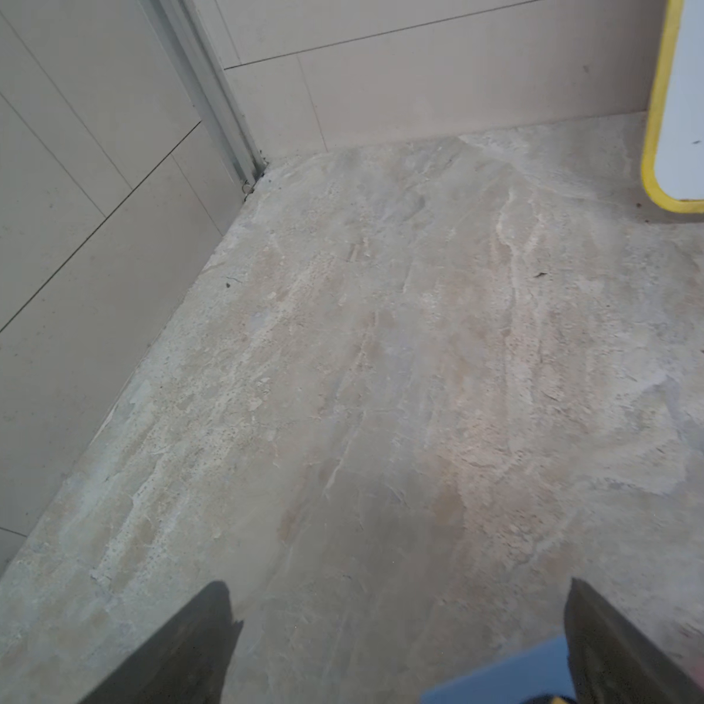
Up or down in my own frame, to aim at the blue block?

down

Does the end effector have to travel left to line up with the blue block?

no

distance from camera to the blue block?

4.3 inches

